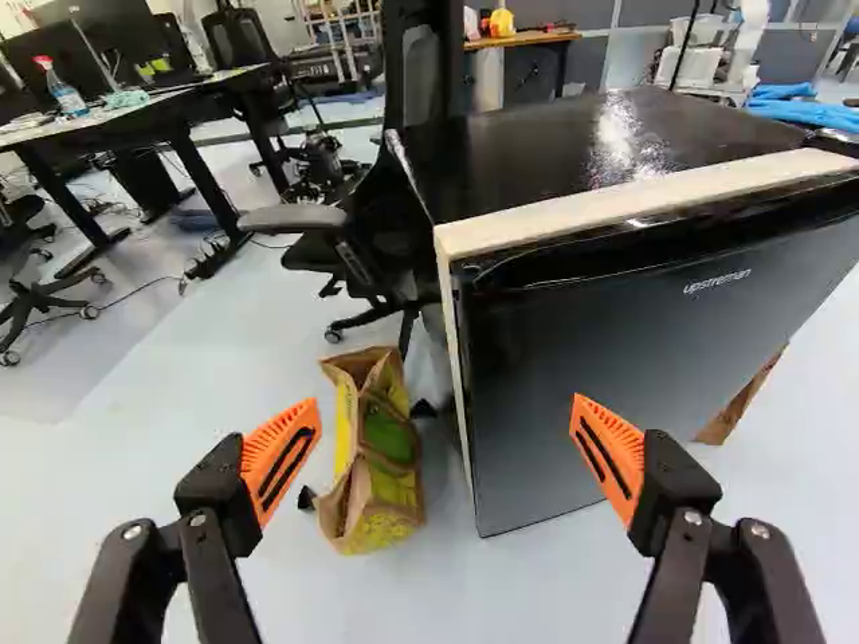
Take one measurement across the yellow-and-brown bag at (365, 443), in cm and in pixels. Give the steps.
Physical size: about 46.3 cm
Opposite edges: (360, 352), (371, 551)
Apparent size = sqrt((371 - 360)^2 + (551 - 352)^2) = 199 px
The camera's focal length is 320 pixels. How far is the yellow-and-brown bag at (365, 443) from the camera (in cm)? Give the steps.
Distance from the camera = focal length * physical size / apparent size = 320 * 46.3 / 199 = 74.5 cm
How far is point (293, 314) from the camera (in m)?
1.42
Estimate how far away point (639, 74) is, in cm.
246.8
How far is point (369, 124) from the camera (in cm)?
376.4
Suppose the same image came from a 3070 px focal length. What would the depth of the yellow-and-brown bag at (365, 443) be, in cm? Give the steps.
Distance from the camera = focal length * physical size / apparent size = 3070 * 46.3 / 199 = 714.3 cm
